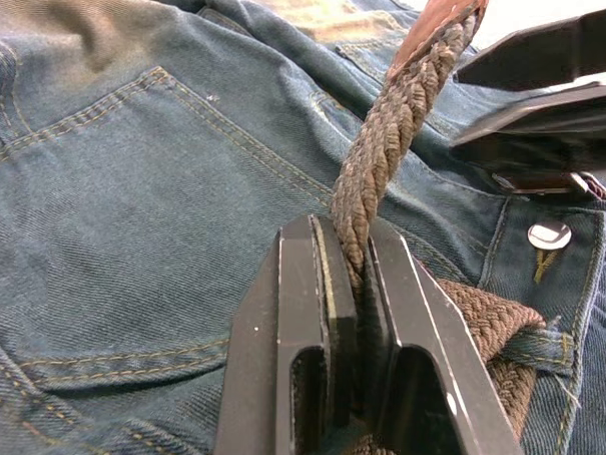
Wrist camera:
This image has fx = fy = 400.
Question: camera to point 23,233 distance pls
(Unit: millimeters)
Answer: 156 mm

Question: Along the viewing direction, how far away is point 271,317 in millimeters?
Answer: 62 mm

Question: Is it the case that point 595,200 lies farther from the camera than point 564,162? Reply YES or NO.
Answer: YES

